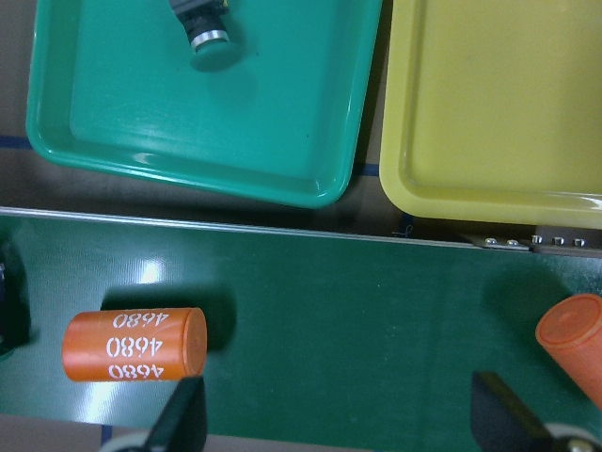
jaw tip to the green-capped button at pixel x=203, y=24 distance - 26.6 cm.
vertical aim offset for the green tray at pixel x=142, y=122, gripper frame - Up 11.9 cm.
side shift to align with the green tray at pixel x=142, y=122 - Left 14.2 cm.
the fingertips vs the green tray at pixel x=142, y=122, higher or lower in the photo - Lower.
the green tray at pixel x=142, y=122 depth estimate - 35.2 cm.
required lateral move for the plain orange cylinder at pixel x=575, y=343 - Right.
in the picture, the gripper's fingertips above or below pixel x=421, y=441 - Above.
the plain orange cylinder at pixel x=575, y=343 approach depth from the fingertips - 8.5 cm.
